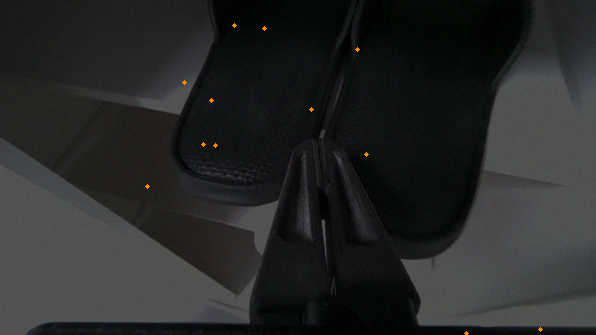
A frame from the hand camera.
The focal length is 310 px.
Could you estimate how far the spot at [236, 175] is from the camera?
Approx. 18.8 cm
